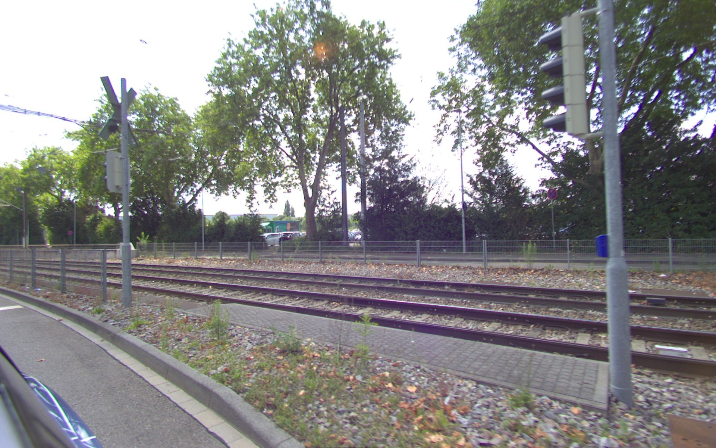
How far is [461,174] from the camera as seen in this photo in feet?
75.3

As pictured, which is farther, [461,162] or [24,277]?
[461,162]

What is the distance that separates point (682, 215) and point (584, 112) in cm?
1907

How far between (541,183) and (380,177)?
33.1 ft

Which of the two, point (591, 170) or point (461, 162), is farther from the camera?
point (461, 162)

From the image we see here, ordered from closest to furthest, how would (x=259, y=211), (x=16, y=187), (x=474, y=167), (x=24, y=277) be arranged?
(x=24, y=277)
(x=474, y=167)
(x=259, y=211)
(x=16, y=187)

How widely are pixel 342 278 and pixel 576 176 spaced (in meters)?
14.6

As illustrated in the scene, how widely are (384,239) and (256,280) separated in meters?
12.8

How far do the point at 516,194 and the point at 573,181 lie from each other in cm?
377

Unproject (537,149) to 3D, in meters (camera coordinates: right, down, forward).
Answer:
(10.65, -4.10, 21.37)

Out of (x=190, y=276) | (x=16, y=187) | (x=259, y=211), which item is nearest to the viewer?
(x=190, y=276)

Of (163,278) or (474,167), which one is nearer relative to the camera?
(163,278)

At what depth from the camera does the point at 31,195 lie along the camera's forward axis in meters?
56.7

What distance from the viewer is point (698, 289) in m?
9.20

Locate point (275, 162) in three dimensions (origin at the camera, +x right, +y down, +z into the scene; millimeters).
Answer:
(-7645, -5763, 36731)

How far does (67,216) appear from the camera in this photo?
203 ft

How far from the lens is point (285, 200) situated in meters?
38.2

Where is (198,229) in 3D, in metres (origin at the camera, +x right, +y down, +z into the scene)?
(-17.14, 0.76, 41.36)

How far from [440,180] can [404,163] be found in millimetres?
2801

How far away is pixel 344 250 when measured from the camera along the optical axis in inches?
1160

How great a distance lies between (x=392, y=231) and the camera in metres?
25.8

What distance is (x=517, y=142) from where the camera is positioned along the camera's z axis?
21.4 m

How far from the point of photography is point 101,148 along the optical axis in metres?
40.5
